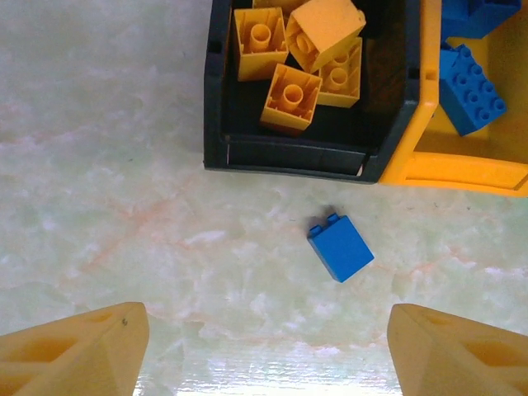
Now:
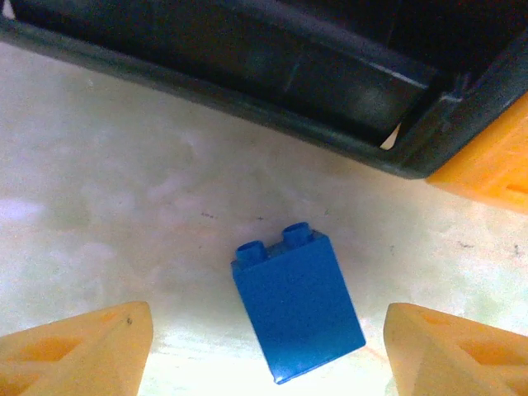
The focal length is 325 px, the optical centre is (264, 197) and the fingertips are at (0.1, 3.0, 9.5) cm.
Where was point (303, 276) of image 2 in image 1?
[340, 234]
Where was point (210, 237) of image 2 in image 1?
[295, 229]
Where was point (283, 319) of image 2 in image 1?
[336, 255]
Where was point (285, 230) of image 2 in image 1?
[328, 218]
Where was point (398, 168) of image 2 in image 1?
[365, 181]
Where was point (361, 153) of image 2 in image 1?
[350, 179]
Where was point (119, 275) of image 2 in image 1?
[261, 254]
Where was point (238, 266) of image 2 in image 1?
[311, 237]
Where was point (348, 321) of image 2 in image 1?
[364, 249]
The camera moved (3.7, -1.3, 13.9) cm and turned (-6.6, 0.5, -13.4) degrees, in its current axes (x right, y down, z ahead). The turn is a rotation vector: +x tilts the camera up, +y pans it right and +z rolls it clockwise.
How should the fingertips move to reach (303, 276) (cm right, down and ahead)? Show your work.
Same point in image 1: (340, 234)
Lens distortion: small
Corrected for the turn = (340, 234) rotated by (6.6, -0.5, 13.4) degrees = (330, 213)
Parallax in y = 213 − 276 = -63 px
Pixels from centre = 213 − 197 = 16 px
Depth = (focal length × move down − pixels from centre × move ahead) / parallax = (325 × (-1.3) − 16 × 13.9) / (-63) = (-422.5 − 222.4) / (-63) = -644.9 / (-63) = 10.2 cm
Right of the camera = (x − centre x) × depth / focal length = (303 − 264) × 10.2 / 325 = 1.2 cm
Down from the camera = (y − centre y) × depth / focal length = (276 − 197) × 10.2 / 325 = 2.5 cm
From the fingertips = (right, down, depth) − fingertips = (1.2, 2.5, 10.2) − (0.1, 3.0, 9.5) = (1.1, -0.5, 0.7) cm
Is that point where the fingertips would close? maybe
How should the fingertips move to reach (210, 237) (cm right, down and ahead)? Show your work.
Same point in image 1: (295, 229)
Lens distortion: small
Corrected for the turn = (295, 229) rotated by (6.6, -0.5, 13.4) degrees = (288, 198)
Parallax in x = 288 − 210 = 78 px
Pixels from centre = 288 − 264 = 24 px
Depth = (focal length × move right − pixels from centre × move ahead) / parallax = (325 × 3.7 − 24 × 13.9) / 78 = (1202.5 − 333.6) / 78 = 868.9 / 78 = 11.1 cm
Right of the camera = (x − centre x) × depth / focal length = (210 − 264) × 11.1 / 325 = -1.8 cm
Down from the camera = (y − centre y) × depth / focal length = (237 − 197) × 11.1 / 325 = 1.4 cm
From the fingertips = (right, down, depth) − fingertips = (-1.8, 1.4, 11.1) − (0.1, 3.0, 9.5) = (-1.9, -1.6, 1.6) cm
Is that point where the fingertips would close? no
